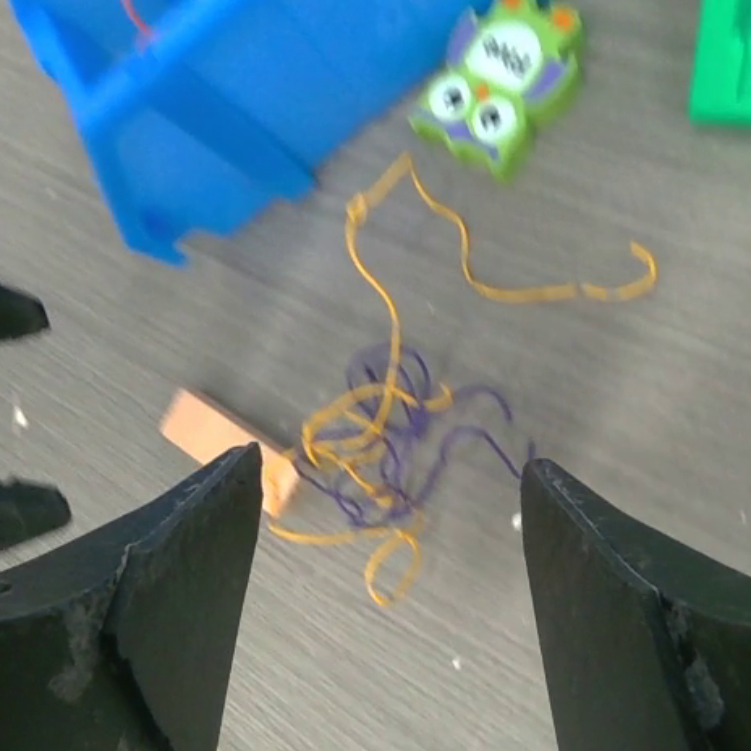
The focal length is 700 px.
If the goal is clearance from the blue bin seen at (214, 106), is the correct sideways move for the gripper right or left?
A) right B) left
A)
From the block seen at (199, 428), in which camera directions and by how much does the blue bin seen at (214, 106) lie? Left/right, up/down, forward/back please.
A) right: 2.4 cm; down: 12.1 cm; back: 6.5 cm B) right: 2.4 cm; up: 12.1 cm; back: 6.5 cm C) left: 2.4 cm; down: 12.1 cm; back: 6.5 cm D) left: 2.4 cm; up: 12.1 cm; back: 6.5 cm
B)
